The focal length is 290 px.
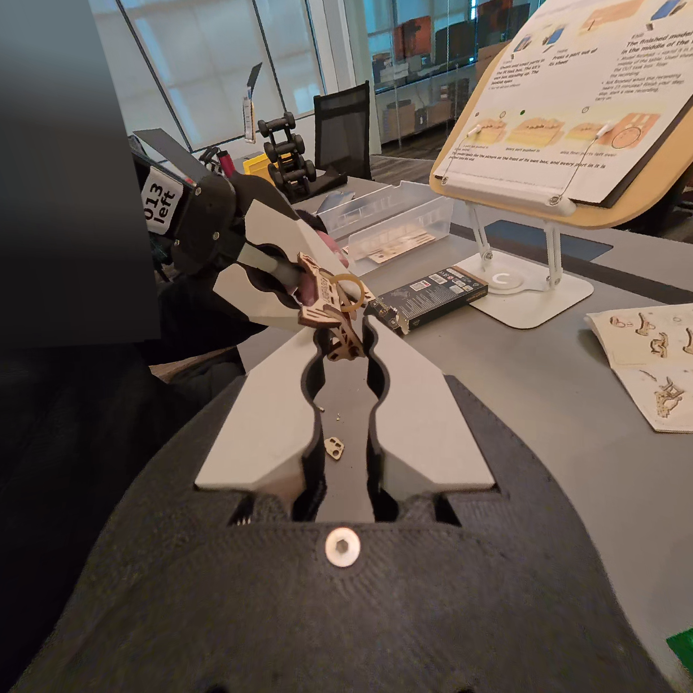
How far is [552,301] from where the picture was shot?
46.2 centimetres

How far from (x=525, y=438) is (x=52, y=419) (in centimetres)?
44.6

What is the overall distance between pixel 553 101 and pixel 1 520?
681mm

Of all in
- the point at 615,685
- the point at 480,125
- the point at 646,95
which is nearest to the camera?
the point at 615,685

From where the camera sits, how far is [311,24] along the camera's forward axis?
4010 mm

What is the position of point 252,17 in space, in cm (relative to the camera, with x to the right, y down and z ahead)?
(-121.7, -427.4, 377.7)

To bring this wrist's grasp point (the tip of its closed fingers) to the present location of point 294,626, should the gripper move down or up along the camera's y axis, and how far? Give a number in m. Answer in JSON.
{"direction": "down", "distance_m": 0.054}

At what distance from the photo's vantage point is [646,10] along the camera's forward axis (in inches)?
12.43

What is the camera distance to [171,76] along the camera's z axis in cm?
372.3

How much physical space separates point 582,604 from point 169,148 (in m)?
1.31

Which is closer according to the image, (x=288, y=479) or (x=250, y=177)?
(x=288, y=479)

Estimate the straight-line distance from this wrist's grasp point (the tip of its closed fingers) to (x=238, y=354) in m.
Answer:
0.48

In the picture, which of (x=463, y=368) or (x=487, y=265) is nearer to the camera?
(x=463, y=368)

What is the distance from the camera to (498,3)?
14.405 ft

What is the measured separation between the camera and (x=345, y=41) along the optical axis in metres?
4.01

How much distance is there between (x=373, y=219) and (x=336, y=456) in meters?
0.69

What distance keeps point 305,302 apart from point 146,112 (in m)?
5.32

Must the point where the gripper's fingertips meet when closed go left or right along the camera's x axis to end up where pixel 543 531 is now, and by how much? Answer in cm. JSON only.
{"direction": "right", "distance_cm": 3.7}

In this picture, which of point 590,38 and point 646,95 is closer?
point 646,95

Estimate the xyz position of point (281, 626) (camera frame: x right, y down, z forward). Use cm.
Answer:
(-0.9, 4.0, 4.1)

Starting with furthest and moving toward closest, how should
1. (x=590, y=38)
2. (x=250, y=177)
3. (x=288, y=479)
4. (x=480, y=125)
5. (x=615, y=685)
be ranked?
(x=480, y=125)
(x=590, y=38)
(x=250, y=177)
(x=288, y=479)
(x=615, y=685)

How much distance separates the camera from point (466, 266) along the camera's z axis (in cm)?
59.2

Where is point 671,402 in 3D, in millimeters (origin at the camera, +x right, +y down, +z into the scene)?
(347, 60, 310)

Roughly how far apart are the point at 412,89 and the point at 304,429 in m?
6.13

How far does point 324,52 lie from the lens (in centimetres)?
420.0

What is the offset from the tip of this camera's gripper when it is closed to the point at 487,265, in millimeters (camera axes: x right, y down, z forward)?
(277, -144, 419)

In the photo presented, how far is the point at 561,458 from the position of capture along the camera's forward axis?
29.6 centimetres
